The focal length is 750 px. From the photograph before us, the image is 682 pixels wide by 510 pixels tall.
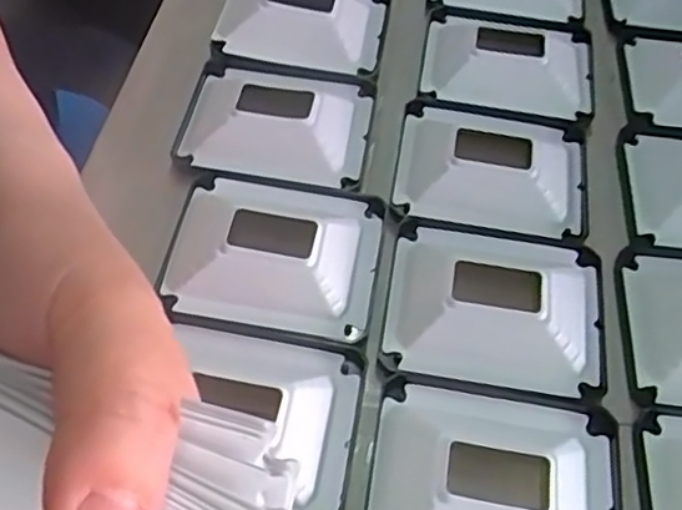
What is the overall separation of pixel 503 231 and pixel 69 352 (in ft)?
0.652

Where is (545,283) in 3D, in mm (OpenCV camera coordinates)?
(74, 10, 273)

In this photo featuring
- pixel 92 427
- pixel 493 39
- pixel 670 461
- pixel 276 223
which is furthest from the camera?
pixel 493 39

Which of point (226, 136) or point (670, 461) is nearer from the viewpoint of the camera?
point (670, 461)

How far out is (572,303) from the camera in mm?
278

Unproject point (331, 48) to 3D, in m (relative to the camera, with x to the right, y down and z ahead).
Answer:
(-0.005, -0.096, 0.348)

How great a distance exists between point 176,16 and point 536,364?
0.767ft

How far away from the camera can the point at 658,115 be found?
0.346 metres

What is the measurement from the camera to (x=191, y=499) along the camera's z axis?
0.453ft

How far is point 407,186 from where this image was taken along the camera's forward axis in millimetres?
316

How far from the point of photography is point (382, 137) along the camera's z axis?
0.345 metres

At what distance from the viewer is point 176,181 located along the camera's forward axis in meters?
0.310

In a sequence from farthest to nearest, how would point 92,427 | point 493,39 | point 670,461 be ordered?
point 493,39 > point 670,461 > point 92,427

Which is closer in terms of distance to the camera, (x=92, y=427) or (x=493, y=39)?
(x=92, y=427)

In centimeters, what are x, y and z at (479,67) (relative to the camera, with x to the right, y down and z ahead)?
(6.4, -8.6, 34.7)

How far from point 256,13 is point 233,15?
0.011 meters

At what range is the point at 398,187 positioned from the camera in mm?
317

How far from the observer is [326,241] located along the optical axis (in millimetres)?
280

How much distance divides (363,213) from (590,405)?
0.372 feet

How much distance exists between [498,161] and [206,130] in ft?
0.398

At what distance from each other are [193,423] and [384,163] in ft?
0.674

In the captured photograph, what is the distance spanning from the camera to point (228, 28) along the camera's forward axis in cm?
35.0
